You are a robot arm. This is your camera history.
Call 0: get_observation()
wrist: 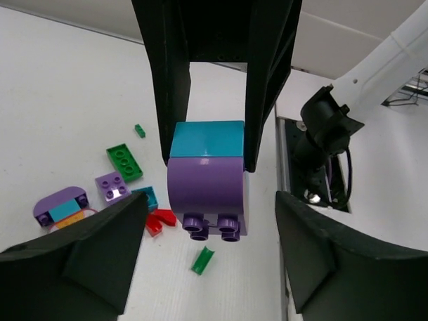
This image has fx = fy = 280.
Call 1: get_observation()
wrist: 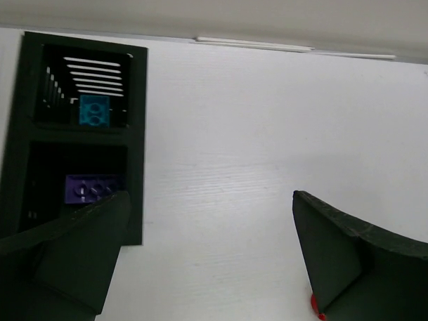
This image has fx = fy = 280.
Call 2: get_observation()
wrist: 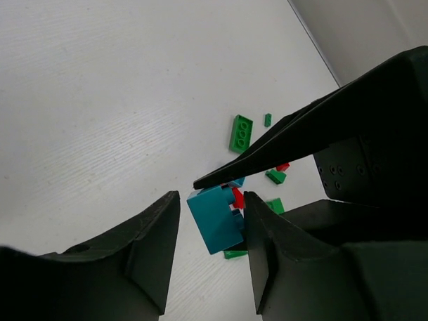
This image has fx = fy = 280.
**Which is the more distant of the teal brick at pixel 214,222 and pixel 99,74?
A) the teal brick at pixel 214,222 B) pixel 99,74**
B) pixel 99,74

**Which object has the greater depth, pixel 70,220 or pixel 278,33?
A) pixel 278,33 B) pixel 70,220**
A) pixel 278,33

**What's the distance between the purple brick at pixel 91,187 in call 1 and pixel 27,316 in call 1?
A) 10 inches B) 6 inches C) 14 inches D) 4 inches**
A) 10 inches

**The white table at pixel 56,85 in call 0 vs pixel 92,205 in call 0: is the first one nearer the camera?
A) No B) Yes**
A) No

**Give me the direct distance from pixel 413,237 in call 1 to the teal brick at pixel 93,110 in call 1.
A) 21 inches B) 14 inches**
A) 21 inches

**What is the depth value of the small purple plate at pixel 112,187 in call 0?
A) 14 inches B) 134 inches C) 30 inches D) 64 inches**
A) 14 inches

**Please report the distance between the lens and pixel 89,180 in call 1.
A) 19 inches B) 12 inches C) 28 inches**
B) 12 inches

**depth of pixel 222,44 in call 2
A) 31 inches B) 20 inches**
B) 20 inches

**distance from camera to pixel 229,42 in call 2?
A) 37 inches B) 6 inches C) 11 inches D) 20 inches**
D) 20 inches

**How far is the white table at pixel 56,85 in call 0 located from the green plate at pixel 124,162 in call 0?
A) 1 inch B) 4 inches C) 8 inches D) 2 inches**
C) 8 inches

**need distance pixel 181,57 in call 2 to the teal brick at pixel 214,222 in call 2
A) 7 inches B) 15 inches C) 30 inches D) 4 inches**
B) 15 inches

